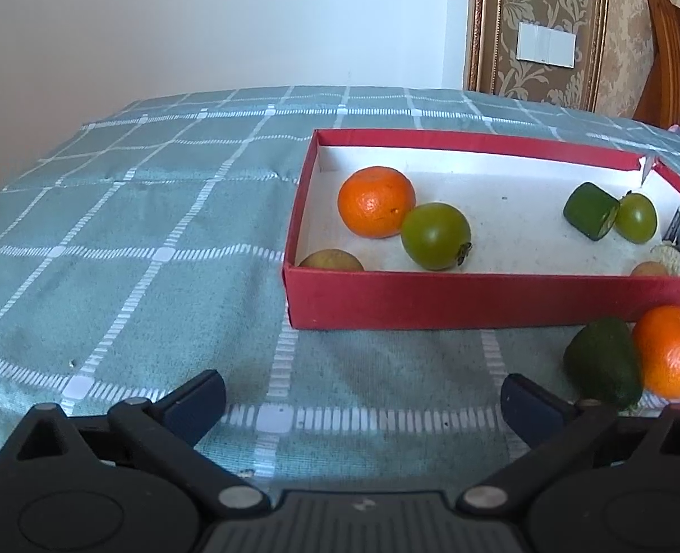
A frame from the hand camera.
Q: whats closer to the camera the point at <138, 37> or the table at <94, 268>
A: the table at <94, 268>
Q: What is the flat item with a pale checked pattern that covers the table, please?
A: A tablecloth.
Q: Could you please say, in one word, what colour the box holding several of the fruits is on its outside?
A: Red
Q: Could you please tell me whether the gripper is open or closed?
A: It is open.
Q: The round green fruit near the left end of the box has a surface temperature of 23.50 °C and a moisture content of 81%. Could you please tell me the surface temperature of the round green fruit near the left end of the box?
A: Its surface temperature is 23.50 °C.
